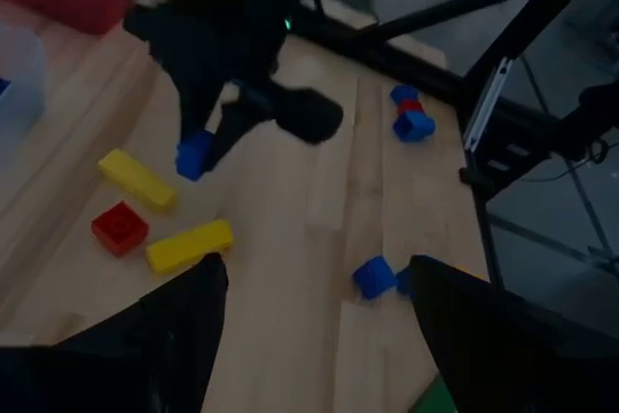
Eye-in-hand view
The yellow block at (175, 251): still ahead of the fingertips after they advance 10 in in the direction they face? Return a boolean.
false
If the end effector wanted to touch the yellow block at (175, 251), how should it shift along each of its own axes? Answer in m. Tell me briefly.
Go 0.107 m left, 0.085 m down and 0.186 m forward.
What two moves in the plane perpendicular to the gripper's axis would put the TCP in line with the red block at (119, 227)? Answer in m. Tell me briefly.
The gripper should go 0.149 m left and 0.061 m down.
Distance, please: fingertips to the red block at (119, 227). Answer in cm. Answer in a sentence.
Distance from the claw tips to the red block at (119, 227) is estimated at 24.2 cm.
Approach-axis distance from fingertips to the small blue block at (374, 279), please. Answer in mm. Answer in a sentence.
Moving straight along its axis, the tool tip reaches the level of the small blue block at (374, 279) after 217 mm.
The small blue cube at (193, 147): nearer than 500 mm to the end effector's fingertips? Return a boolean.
true
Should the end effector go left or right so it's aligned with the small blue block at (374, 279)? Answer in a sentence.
To line up with the small blue block at (374, 279), the gripper must shift right.
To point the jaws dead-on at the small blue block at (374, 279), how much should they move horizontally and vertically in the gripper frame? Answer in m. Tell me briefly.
Move the gripper 0.071 m right and 0.130 m down.
